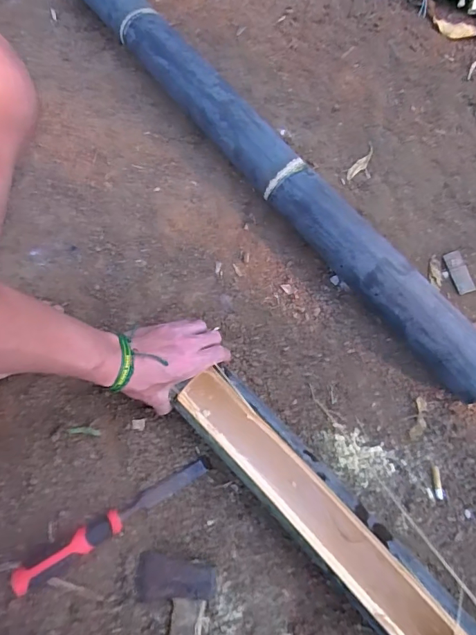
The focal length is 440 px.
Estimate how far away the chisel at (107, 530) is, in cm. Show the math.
Edge pixels: (10, 588), (208, 460)
Real size ~ 27.6 cm
Size in the image = sqrt((208 - 10)**2 + (588 - 460)**2) = 236 px
Distance from the camera = focal length * real size / size in the image = 440 * 27.6 / 236 = 51.5 cm
